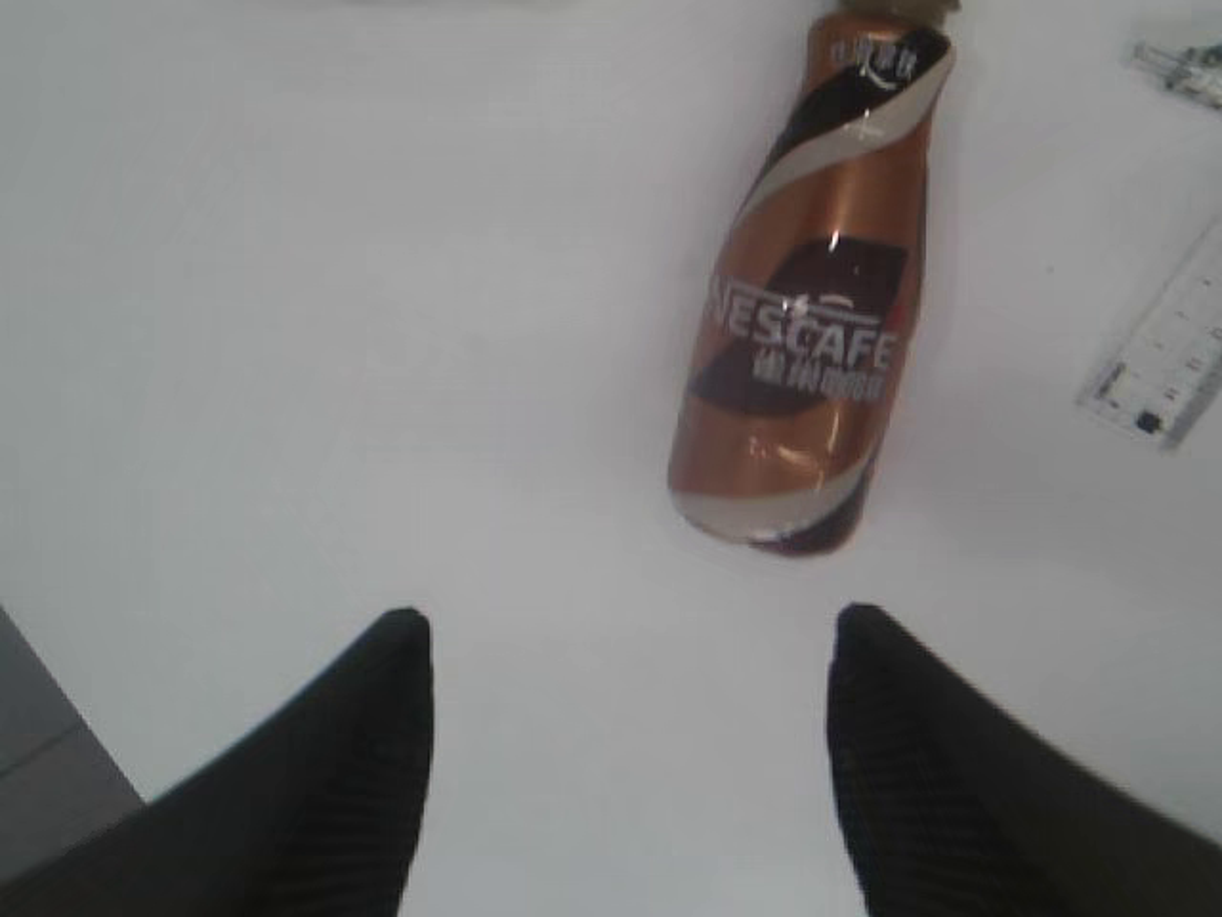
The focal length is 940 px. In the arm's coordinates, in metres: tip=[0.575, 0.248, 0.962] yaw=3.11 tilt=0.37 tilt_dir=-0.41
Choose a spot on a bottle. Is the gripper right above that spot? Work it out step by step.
Bottle: pixel (812, 304)
Going straight down, the gripper lands at: (802, 438)
Offset right in the picture: about 0.000 m
Offset up in the picture: about 0.034 m
Picture right, in the arm's axes = (cos(yaw), sin(yaw)) = (cos(3.11), sin(3.11)) = (-1.000, 0.032)
Picture up, in the arm's axes = (-sin(yaw), cos(yaw)) = (-0.032, -1.000)
Move = offset right * picture right + offset up * picture up = 0.000 * (-1.000, 0.032) + 0.034 * (-0.032, -1.000) = (-0.001, -0.034) m
Goal = tip + move = (0.575, 0.248) + (-0.001, -0.034) = (0.574, 0.214) m
Length of the move = sqrt((-0.001)^2 + (-0.034)^2) = 0.034 m
Lined up (within 0.02 m)? 0.034 >= 0.02, so no
